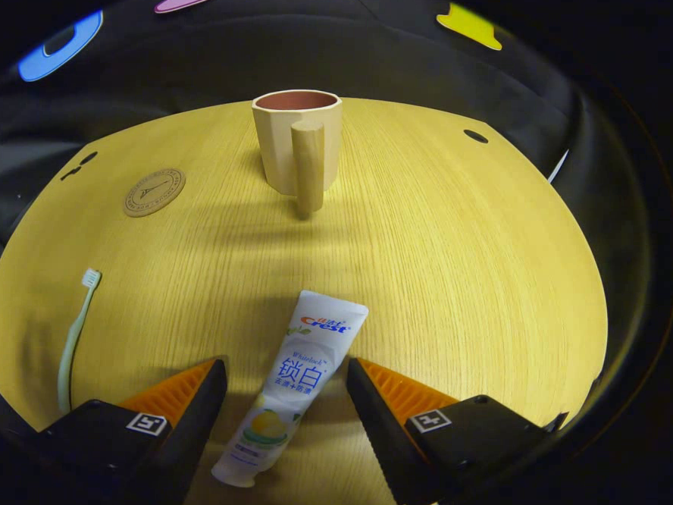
Checking: how far is the cup near (297,148) from my camera right now? Measure in centimeters. Digits only.
14.5
Could you estimate how far the point at (403,115) is from the camera? Measure in centimeters. Digits only.
39.5
From the camera, how far is the wooden desktop near (441,266)? Measure in centimeters. Digits only.
20.0
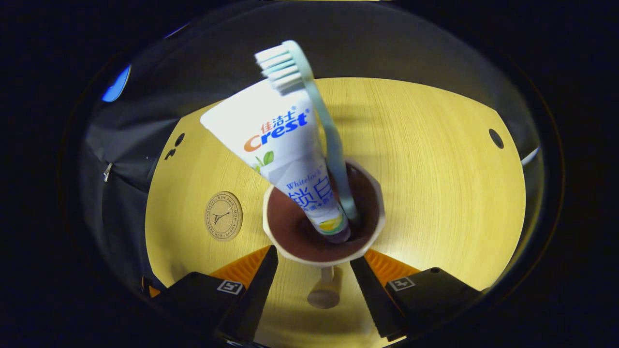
Checking: how far is the desktop near (434,183) from my camera right now? Measure in centimeters. Digits only.
15.7
Could you estimate how far the point at (397,151) is from the camera? Measure in centimeters. Digits only.
18.7
From the camera, how far is the point at (420,154)? Measure in centimeters. Digits only.
17.6
